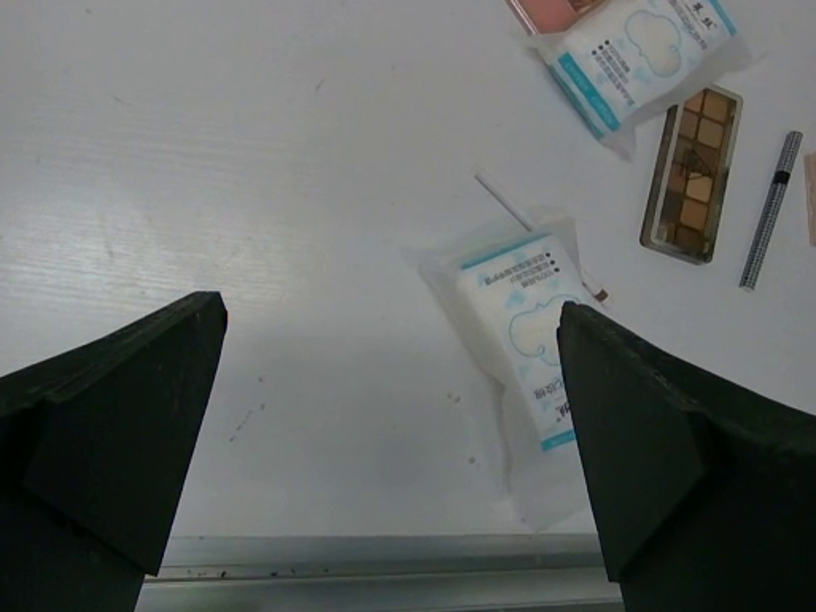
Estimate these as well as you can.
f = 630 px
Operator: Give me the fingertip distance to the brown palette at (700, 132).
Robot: 37.9 centimeters
